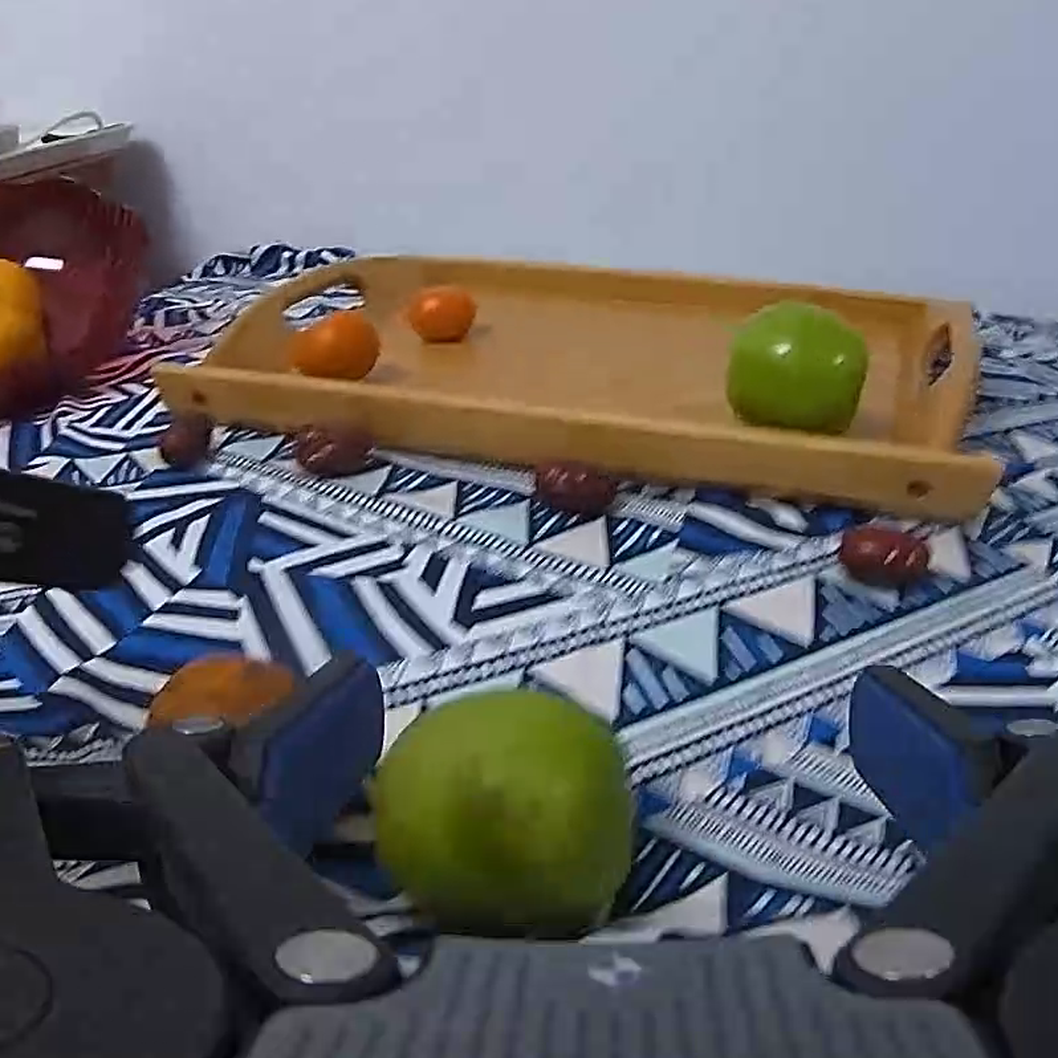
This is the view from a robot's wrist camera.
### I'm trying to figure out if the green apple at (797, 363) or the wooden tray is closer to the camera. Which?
green apple

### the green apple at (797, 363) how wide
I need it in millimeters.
53

